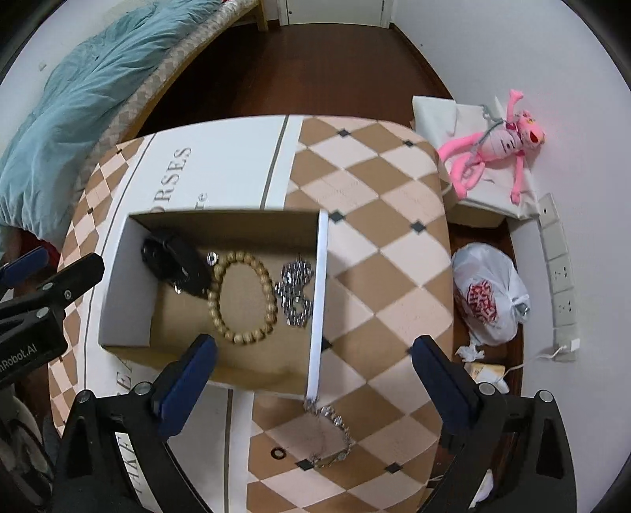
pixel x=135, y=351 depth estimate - 167 mm
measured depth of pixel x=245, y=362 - 200 mm
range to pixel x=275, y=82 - 971 mm
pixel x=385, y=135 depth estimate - 267 mm
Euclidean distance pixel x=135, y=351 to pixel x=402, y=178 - 324 mm
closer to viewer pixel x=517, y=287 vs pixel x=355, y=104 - pixel x=517, y=287
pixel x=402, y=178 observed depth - 248 mm
